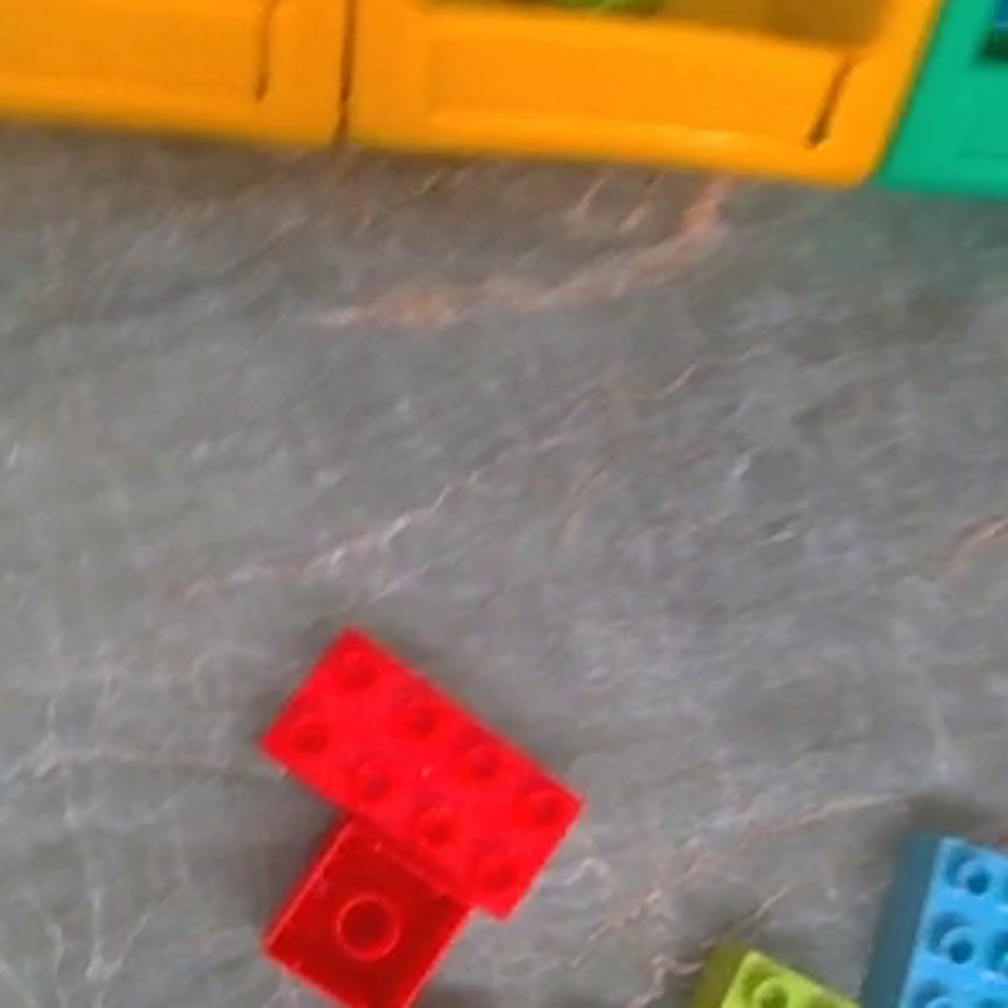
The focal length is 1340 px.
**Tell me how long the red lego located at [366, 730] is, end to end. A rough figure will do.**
~63 mm

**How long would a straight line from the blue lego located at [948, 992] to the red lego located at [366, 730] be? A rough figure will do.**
~146 mm

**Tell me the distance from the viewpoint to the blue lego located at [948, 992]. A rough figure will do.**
~306 mm

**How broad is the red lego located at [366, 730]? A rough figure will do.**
~29 mm

